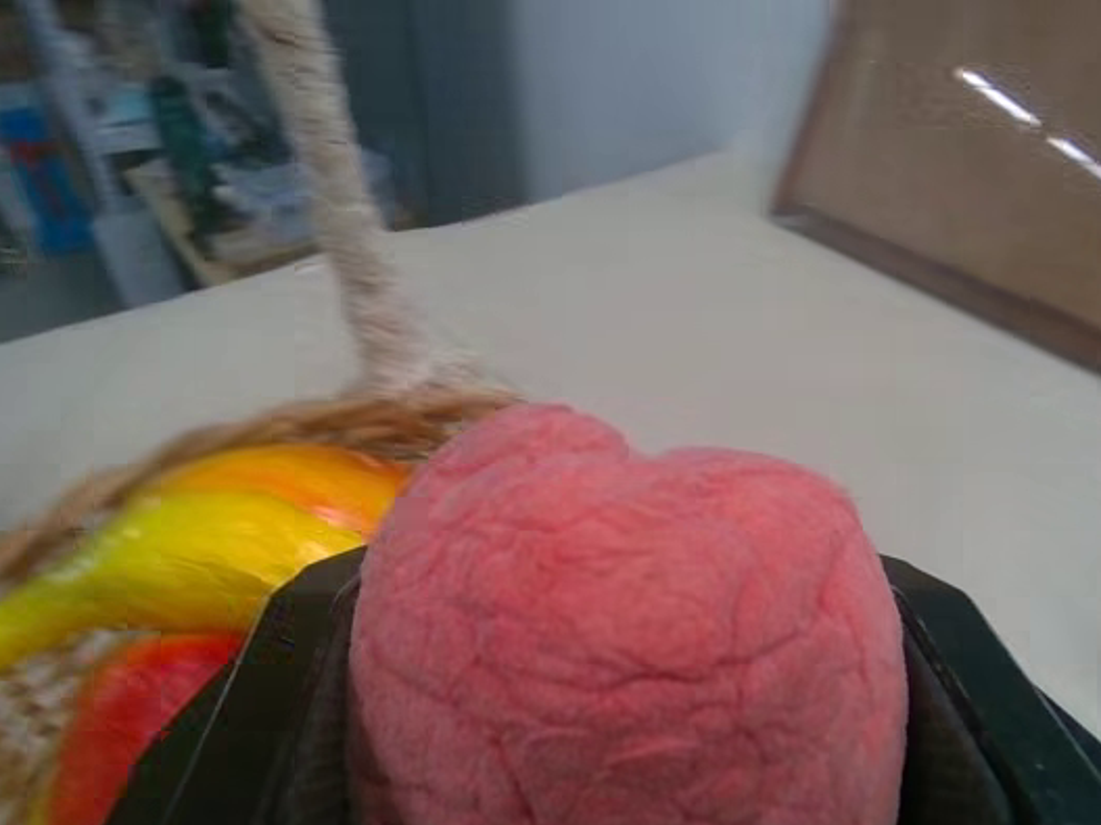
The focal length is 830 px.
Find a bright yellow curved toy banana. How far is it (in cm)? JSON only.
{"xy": [193, 560], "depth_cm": 17.4}
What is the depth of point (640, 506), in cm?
6.7
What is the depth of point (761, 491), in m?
0.071
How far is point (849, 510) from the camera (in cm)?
7.5
